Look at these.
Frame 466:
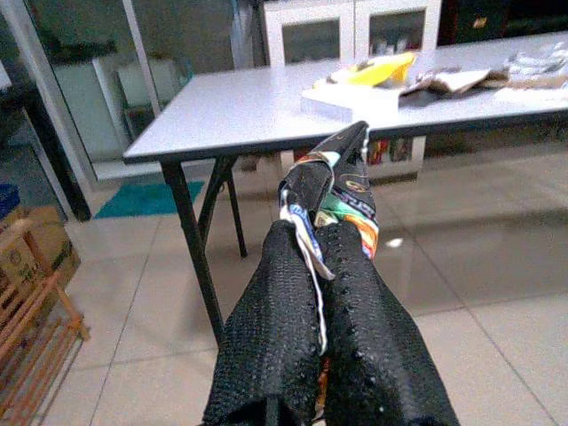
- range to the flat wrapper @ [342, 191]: 0.124 meters
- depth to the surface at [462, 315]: 1.121 meters
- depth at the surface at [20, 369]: 1.091 meters
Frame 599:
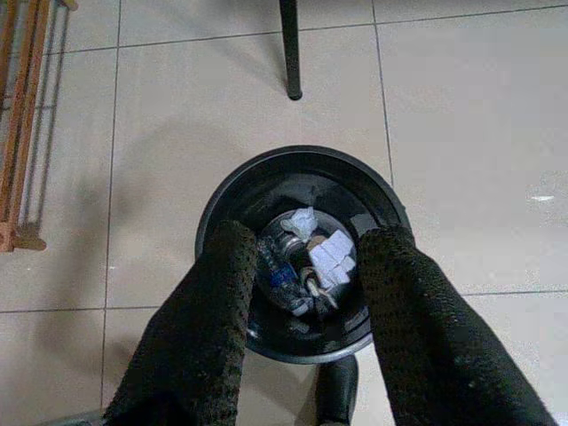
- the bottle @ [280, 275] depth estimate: 0.602 meters
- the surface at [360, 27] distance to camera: 0.754 meters
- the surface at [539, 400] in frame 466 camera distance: 0.889 meters
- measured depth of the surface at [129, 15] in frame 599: 0.794 meters
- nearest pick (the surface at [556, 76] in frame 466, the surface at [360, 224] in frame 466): the surface at [360, 224] in frame 466
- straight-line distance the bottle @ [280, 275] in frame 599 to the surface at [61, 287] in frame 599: 0.446 meters
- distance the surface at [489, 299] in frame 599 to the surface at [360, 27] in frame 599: 0.594 meters
